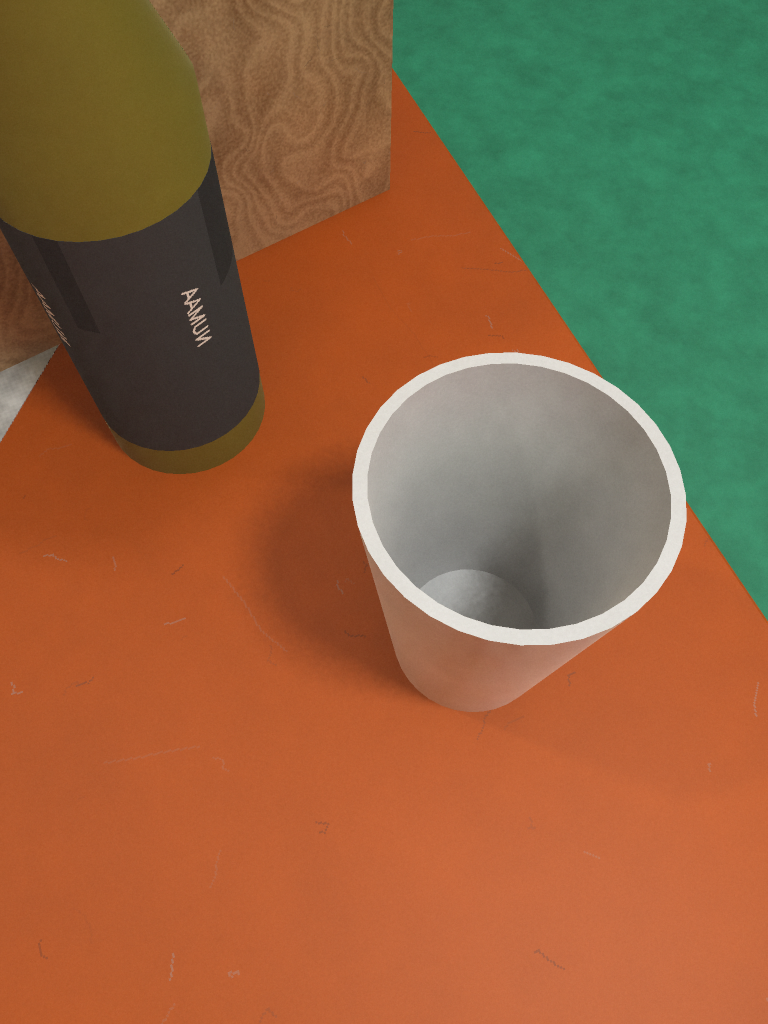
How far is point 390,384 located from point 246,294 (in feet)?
0.23

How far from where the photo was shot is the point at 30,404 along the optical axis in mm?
280

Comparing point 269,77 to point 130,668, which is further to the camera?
point 269,77

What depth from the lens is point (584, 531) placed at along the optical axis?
19.9 cm

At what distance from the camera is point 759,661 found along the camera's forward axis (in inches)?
9.42

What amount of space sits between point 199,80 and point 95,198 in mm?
103

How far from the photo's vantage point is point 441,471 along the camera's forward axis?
0.656 ft

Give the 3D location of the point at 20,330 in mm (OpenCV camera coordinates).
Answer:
(-127, -64, 277)

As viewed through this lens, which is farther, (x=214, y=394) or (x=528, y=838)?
(x=214, y=394)

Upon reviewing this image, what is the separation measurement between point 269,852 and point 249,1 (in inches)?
9.62

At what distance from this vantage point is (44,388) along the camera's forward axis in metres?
0.28

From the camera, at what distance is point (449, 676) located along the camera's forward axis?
0.19 meters

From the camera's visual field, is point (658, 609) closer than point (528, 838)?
No

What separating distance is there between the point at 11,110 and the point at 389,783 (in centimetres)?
18.4

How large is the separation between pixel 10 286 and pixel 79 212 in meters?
0.11

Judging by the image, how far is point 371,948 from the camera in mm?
204

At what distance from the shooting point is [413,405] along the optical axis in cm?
17.1

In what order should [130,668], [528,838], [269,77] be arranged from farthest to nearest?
[269,77], [130,668], [528,838]

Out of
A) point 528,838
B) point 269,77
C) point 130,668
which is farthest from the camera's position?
point 269,77

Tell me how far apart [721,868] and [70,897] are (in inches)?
6.83

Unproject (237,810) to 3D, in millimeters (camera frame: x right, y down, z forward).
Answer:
(-40, 82, 219)

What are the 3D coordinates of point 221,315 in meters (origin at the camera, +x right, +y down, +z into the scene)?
(-0.045, -0.054, 0.218)

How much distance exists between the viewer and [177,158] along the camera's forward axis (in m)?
0.17
